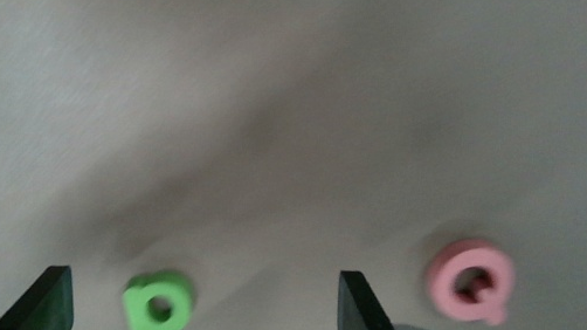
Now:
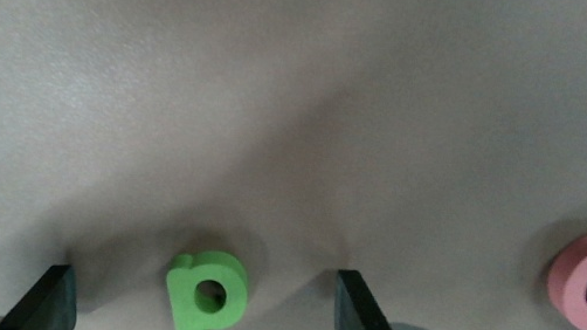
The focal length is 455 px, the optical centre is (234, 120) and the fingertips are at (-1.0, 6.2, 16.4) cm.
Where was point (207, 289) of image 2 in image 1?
[157, 302]
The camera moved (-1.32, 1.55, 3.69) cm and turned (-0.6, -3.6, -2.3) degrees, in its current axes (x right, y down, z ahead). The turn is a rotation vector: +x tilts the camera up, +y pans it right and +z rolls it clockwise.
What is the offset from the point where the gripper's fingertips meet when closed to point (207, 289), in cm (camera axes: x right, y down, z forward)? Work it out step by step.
Match in image 1: (157, 302)
Lens distortion: small
Corrected for the turn = (157, 302) rotated by (0.6, 3.6, 2.3) degrees = (179, 292)
Disparity in x = 179 - 207 = -28 px
Pixels from centre = 179 - 234 = -55 px
Depth = (focal length · move right - pixels from centre · move ahead) / disparity = (455 · (-1.32) - (-55) · 3.69) / (-28) = (-600.6 - (-202.95)) / (-28) = -397.65 / (-28) = 14.2 cm
Right of the camera = (x - centre x) · depth / focal length = (207 - 234) · 14.2 / 455 = -0.8 cm
Down from the camera = (y - centre y) · depth / focal length = (289 - 120) · 14.2 / 455 = 5.3 cm
Offset = (right, down, depth) - fingertips = (-0.8, 5.3, 14.2) - (-1.0, 6.2, 16.4) = (0.2, -0.9, -2.2) cm
Is that point where the fingertips would close? maybe
